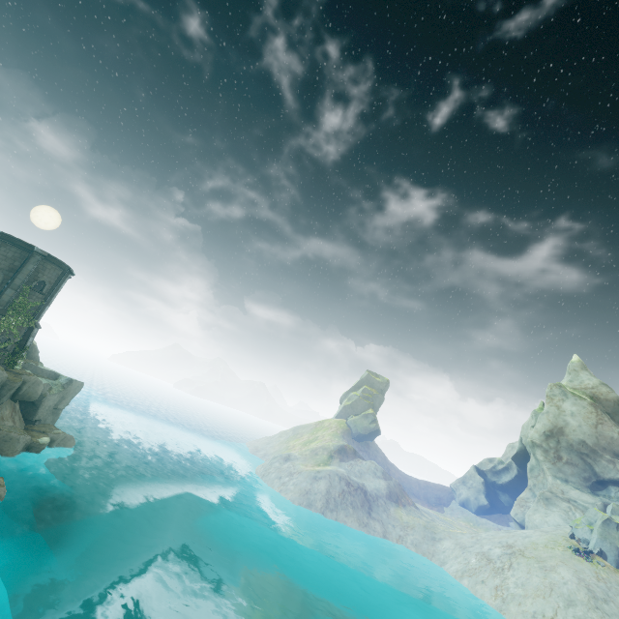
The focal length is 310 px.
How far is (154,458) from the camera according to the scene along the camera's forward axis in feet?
200

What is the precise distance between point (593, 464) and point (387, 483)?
26.9 m

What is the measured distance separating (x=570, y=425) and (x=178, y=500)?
5471 centimetres

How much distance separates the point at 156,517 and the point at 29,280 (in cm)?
2981

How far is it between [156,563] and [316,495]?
17983mm

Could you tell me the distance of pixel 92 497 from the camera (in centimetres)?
3381

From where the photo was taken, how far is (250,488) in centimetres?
4200

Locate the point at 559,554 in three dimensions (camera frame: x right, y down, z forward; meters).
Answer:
(23.96, 23.49, 29.66)

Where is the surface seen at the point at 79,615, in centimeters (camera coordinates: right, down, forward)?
(-1466, 1953, 1975)

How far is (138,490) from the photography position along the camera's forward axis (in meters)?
39.0

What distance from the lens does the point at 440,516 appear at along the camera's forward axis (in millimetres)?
51344

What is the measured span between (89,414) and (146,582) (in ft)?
189

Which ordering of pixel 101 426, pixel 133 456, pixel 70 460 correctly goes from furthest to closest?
1. pixel 101 426
2. pixel 133 456
3. pixel 70 460

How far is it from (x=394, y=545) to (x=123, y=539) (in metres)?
28.9

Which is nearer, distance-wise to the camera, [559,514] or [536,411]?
[559,514]

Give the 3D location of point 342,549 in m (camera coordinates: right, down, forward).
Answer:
(3.39, 24.44, 31.47)

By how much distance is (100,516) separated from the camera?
1200 inches

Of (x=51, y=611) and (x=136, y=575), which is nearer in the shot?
(x=51, y=611)

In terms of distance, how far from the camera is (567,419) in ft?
146

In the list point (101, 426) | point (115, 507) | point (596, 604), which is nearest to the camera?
point (596, 604)

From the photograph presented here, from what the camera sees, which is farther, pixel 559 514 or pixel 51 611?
pixel 559 514

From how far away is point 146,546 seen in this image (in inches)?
1230

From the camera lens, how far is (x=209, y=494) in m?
42.0
